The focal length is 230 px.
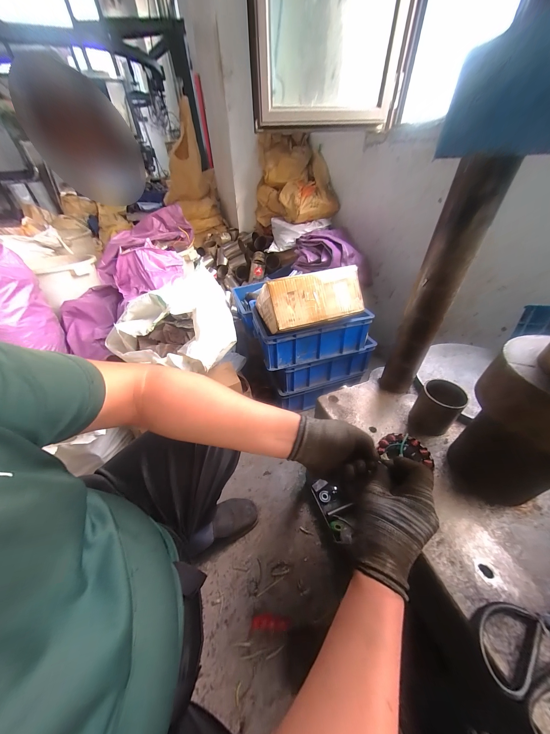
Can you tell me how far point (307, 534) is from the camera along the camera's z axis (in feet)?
2.308

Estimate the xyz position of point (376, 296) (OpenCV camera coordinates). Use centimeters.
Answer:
(56.4, -39.2, 129.3)

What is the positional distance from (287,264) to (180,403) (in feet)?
4.593

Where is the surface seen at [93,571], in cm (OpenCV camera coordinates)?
(-17.4, 19.6, 22.3)

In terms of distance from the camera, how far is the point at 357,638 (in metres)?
0.219

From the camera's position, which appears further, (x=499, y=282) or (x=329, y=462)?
(x=499, y=282)

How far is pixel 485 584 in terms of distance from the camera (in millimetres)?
291

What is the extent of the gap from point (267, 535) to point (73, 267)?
1.539m

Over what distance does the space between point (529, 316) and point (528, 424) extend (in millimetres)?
428

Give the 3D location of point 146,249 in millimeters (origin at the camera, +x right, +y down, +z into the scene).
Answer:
(-617, -561, 1116)

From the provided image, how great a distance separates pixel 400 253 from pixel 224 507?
4.299ft

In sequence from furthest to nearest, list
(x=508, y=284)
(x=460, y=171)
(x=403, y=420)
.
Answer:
(x=508, y=284)
(x=403, y=420)
(x=460, y=171)

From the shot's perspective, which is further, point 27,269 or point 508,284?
point 27,269

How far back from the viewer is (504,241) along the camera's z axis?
73.7cm

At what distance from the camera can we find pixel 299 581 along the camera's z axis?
626mm

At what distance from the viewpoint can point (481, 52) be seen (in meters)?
0.223

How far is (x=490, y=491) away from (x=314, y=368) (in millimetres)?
598

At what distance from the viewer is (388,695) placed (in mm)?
192

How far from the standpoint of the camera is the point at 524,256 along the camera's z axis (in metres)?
0.720

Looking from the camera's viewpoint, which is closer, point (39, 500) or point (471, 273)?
point (39, 500)

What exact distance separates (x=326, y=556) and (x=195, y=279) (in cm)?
131.6

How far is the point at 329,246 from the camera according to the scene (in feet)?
3.641

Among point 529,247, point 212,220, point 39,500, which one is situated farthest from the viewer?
point 212,220
